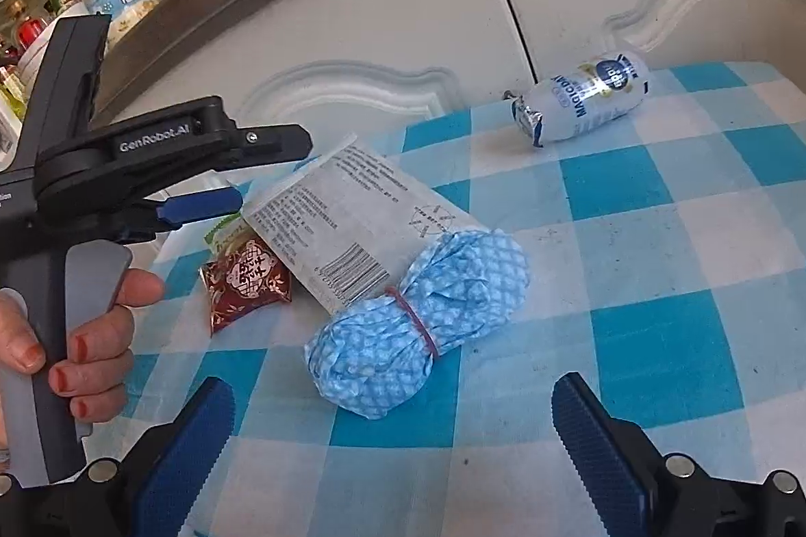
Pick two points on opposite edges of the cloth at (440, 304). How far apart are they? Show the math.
Actual size ≈ 9.7 cm
Endpoints: (322, 395), (518, 245)
Apparent size = √((518 - 322)² + (395 - 245)²) = 247 px
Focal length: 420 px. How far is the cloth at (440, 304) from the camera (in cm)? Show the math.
Depth = focal length · actual size / apparent size = 420 · 9.7 / 247 = 16.5 cm
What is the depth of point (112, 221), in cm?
16.1
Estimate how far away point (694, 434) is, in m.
0.11
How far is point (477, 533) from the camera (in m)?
0.12
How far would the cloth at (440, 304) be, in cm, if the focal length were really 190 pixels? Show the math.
Depth = focal length · actual size / apparent size = 190 · 9.7 / 247 = 7.5 cm
